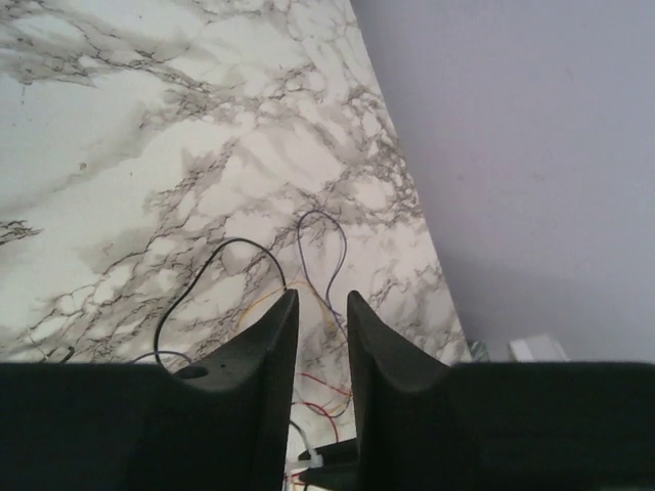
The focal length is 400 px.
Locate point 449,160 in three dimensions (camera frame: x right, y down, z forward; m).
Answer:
(0.222, -0.157, 0.723)

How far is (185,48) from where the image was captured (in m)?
0.372

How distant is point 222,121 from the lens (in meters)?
0.388

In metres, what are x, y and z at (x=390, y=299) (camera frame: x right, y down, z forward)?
(0.086, 0.072, 0.549)

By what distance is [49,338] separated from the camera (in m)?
0.240

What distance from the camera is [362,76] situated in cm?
64.0

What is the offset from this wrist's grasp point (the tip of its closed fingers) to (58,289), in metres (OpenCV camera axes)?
(-0.163, 0.009, 0.100)

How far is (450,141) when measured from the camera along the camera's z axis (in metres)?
0.713

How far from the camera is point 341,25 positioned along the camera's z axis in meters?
0.621

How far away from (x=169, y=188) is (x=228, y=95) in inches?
5.20

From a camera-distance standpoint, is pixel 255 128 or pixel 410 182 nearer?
pixel 255 128

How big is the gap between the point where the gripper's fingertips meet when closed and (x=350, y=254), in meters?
0.353

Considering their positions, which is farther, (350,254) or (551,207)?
(551,207)

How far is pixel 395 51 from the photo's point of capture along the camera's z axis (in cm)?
72.1

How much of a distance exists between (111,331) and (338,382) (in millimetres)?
243

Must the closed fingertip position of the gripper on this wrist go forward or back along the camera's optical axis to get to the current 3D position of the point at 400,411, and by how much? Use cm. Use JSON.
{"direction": "back", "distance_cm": 10.1}

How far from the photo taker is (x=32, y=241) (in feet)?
0.802

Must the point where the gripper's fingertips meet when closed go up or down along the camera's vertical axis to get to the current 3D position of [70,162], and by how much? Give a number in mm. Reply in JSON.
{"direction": "up", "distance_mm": 76}

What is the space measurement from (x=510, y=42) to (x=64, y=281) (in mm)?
678

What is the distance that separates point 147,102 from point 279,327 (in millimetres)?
298

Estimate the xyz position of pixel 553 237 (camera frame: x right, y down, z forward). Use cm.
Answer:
(37.9, -1.5, 66.7)

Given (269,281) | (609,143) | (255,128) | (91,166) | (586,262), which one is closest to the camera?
(91,166)

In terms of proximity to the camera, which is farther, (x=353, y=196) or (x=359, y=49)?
(x=359, y=49)

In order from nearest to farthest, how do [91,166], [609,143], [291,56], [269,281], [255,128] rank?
[91,166], [269,281], [255,128], [291,56], [609,143]

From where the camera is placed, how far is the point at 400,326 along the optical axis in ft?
1.816

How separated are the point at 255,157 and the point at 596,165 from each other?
20.55 inches

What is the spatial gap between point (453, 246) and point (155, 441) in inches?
30.32
